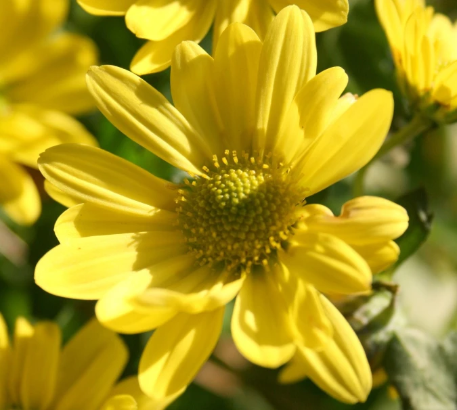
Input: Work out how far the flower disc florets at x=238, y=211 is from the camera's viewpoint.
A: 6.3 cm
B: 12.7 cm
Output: B
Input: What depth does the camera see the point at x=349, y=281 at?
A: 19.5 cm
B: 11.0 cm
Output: B
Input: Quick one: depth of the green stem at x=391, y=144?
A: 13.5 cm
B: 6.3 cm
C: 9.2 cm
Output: A
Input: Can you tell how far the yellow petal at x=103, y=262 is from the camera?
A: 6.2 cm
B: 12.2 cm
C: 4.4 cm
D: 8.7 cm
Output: B
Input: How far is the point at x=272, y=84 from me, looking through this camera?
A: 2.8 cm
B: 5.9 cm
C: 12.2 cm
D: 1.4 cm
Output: C
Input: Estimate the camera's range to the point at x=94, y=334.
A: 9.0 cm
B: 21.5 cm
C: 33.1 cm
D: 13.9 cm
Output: D
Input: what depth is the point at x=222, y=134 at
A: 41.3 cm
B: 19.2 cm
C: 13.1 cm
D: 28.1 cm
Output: C
